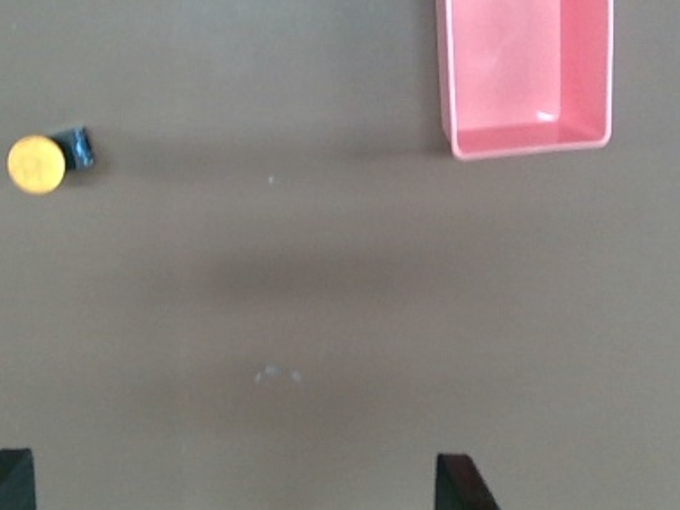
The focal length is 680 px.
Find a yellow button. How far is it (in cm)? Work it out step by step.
Location: (34, 162)
Endpoints: (36, 136), (36, 194)
Apparent size = 194 - 136 = 58 px
Physical size ≈ 4.0 cm
Distance from the camera = focal length · physical size / apparent size = 680 · 4.0 / 58 = 46.9 cm
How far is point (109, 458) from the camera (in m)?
0.617
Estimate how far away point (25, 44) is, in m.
0.522
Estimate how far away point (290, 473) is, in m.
0.619
